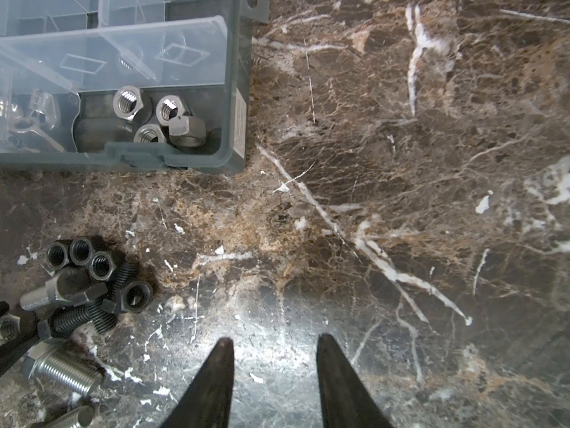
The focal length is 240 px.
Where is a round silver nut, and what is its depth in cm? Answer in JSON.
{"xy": [170, 107], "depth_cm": 18.1}
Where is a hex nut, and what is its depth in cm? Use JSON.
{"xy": [187, 127], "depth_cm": 15.6}
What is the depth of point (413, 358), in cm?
15.1
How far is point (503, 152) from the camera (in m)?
0.149
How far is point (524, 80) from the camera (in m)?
0.149
